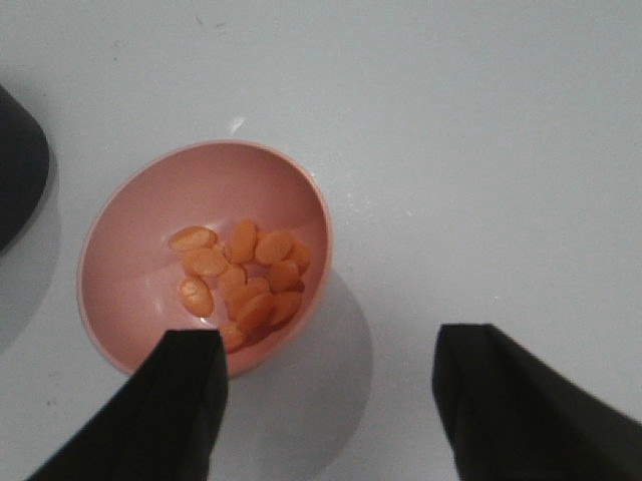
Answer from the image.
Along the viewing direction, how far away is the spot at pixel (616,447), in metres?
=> around 0.069 metres
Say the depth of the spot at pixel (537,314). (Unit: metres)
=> around 0.270 metres
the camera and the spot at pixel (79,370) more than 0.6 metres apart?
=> no
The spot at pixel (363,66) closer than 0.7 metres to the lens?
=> yes
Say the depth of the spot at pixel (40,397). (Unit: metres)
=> around 0.294 metres
